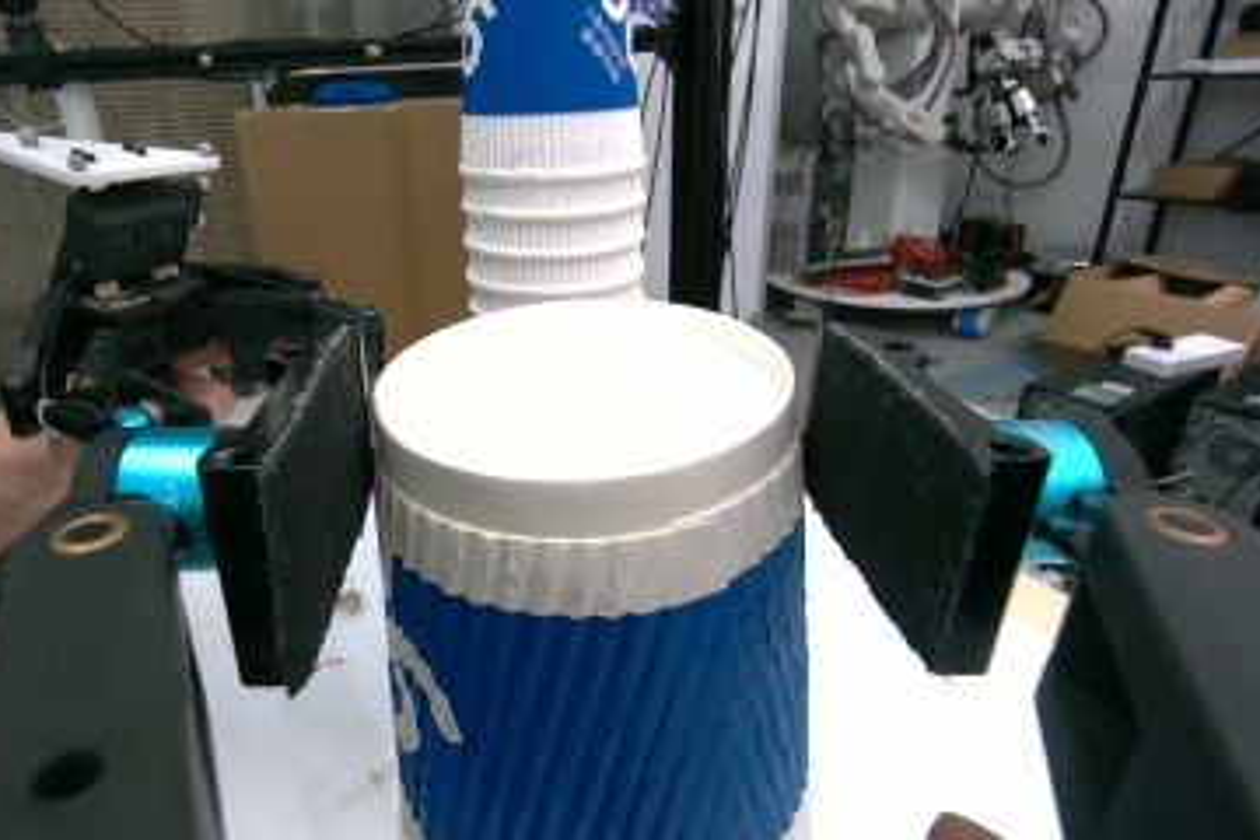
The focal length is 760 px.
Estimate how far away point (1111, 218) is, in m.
2.623
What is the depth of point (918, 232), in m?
2.899
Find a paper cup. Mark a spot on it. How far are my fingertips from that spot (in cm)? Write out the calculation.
Where the fingertips would meet: pixel (589, 463), depth ≈ 11.2 cm
Paper cup: pixel (586, 498), depth ≈ 7.8 cm
Ahead = object depth - fingertip depth = 7.8 - 11.2 = -3.4 cm
Right of the fingertips ≈ -0.3 cm
Down from the fingertips ≈ 0.2 cm
Straight-line distance = √(ahead² + right² + down²) = √((-3.4)² + (-0.3)² + 0.2²) = 3.4 cm
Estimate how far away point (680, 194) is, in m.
1.448
